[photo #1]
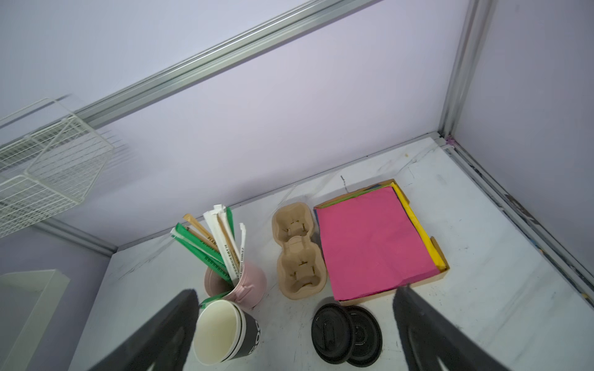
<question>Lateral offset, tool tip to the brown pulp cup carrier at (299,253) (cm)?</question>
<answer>Estimate: 1.0 cm right.</answer>
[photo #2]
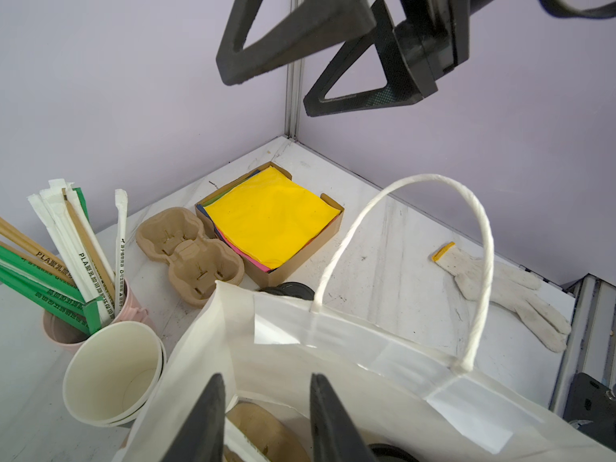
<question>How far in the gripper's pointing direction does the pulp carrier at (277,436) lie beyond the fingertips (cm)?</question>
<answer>I'd say 11.6 cm.</answer>
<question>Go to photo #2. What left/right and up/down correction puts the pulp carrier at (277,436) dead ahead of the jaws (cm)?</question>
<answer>Approximately 0.6 cm right and 24.0 cm down.</answer>
